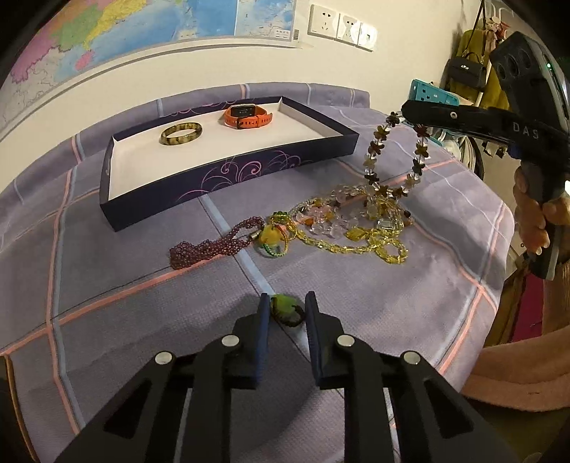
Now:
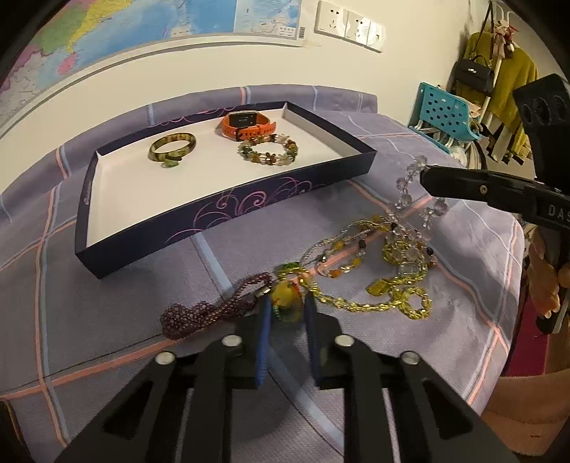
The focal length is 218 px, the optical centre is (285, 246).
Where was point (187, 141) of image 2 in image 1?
[194, 129]
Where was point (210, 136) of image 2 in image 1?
[214, 126]
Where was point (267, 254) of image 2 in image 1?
[260, 208]
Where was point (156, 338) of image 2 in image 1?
[164, 270]
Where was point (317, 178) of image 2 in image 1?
[304, 155]
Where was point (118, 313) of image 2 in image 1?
[131, 254]
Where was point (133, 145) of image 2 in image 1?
[146, 133]
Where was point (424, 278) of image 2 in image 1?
[400, 233]
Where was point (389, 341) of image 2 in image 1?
[368, 279]
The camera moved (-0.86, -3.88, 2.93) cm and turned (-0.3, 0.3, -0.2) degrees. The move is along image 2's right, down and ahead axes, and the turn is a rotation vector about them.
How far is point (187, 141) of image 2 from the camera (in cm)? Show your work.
In image 1: (194, 129)
Lens distortion: too large to triangulate
Estimated depth ≈ 24.3 cm
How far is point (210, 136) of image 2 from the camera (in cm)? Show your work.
In image 1: (214, 126)
Lens distortion: too large to triangulate
Estimated depth ≈ 25.3 cm
